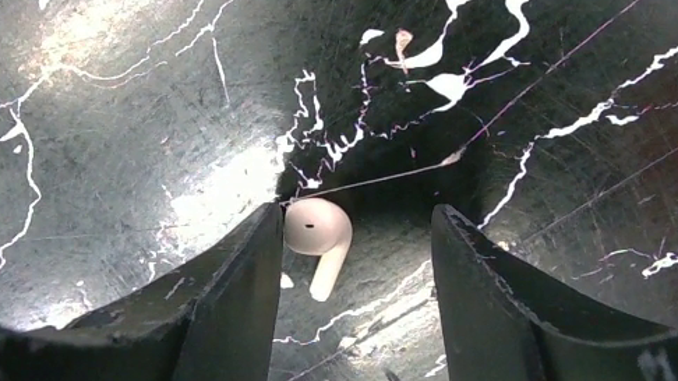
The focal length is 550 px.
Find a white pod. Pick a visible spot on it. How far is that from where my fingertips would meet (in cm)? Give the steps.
Where the fingertips would meet: pixel (351, 212), depth ≈ 14.9 cm
White pod: pixel (317, 225), depth ≈ 15.3 cm
Ahead = object depth - fingertip depth = 15.3 - 14.9 = 0.4 cm
Right of the fingertips ≈ -1.0 cm
Down from the fingertips ≈ 0.4 cm
Distance = sqrt(ahead^2 + right^2 + down^2) = sqrt(0.4^2 + (-1.0)^2 + 0.4^2) = 1.1 cm
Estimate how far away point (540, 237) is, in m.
0.153
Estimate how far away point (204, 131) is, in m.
0.151
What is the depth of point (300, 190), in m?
0.154
